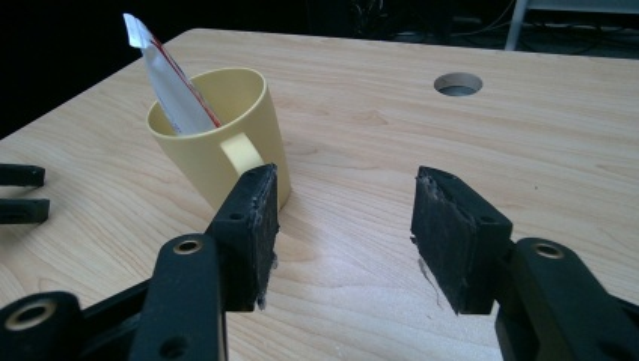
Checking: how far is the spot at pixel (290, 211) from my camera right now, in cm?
27.3 centimetres
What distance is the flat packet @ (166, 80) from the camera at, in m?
0.169 metres
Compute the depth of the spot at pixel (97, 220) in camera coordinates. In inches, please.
12.3 inches
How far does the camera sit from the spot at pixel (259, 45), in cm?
53.0 centimetres
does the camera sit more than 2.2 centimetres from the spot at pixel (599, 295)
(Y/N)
Y
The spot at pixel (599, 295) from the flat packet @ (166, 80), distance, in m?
0.184 metres
